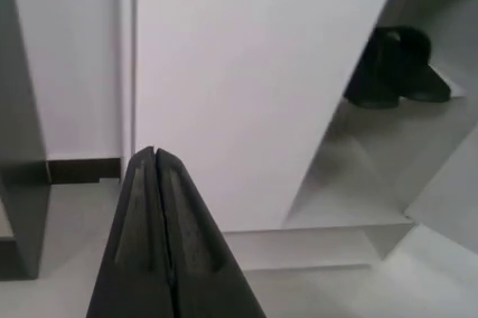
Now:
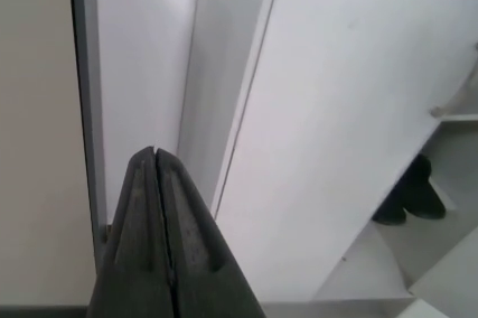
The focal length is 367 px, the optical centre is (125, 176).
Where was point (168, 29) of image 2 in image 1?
out of view
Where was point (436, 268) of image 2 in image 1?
[438, 176]
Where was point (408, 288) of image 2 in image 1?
[403, 210]
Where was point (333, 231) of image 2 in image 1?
[299, 108]
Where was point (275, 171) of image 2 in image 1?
out of view
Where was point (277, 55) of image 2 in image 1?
out of view
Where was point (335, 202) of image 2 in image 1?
[296, 53]
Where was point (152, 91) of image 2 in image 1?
out of view
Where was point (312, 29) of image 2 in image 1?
out of view
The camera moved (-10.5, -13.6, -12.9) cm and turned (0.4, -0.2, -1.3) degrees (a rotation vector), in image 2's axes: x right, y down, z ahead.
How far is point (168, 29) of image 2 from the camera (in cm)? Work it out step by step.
Match in image 1: out of view, so can't triangulate
Depth ≈ 54.0 cm
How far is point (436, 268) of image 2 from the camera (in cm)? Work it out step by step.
Match in image 1: (438, 176)
Lens distortion: too large to triangulate
Depth ≈ 58.4 cm
